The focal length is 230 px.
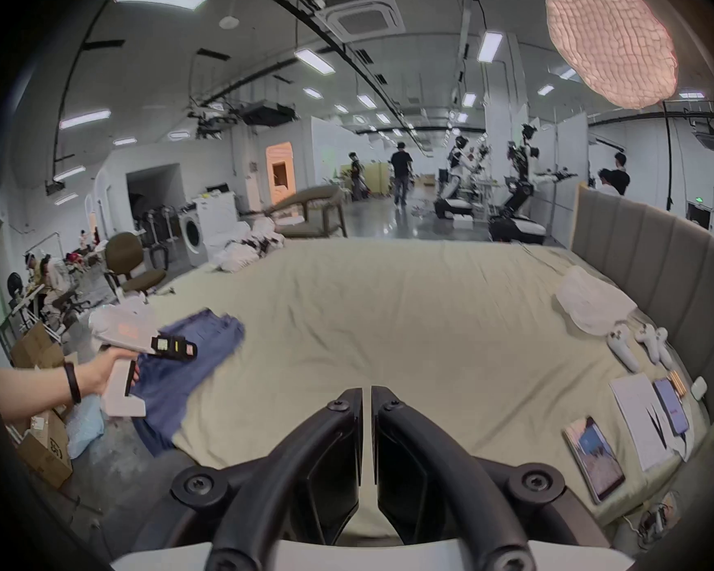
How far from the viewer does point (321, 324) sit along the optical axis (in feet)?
1.773

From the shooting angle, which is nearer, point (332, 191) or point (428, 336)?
point (428, 336)

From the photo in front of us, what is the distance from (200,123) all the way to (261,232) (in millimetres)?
7881

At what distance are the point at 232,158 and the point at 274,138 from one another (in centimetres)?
162.3

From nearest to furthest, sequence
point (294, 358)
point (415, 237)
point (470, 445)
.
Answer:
1. point (470, 445)
2. point (294, 358)
3. point (415, 237)

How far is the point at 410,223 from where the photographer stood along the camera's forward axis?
12.641 feet

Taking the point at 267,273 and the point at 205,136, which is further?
the point at 205,136

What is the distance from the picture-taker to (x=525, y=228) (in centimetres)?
210.2

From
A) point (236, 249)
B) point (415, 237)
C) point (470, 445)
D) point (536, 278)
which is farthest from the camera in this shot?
point (415, 237)

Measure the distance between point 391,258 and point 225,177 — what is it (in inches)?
325.06

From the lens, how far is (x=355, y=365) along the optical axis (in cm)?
41.3

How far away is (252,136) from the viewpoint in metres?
6.545

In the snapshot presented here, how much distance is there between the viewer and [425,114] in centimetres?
628.9

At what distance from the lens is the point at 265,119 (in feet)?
18.870

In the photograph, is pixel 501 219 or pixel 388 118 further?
pixel 388 118

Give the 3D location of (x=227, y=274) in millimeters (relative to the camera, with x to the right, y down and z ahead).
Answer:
(-575, -52, 935)

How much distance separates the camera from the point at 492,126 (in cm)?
427.1

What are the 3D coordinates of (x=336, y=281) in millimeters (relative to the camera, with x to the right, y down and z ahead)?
(-66, -12, 746)

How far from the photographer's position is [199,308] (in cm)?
66.1

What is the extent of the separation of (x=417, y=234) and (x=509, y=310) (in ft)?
9.250

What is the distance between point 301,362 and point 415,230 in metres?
3.259

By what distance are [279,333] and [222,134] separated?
9027 millimetres

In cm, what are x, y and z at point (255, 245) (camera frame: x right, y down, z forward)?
(-53.7, -21.1, 114.7)
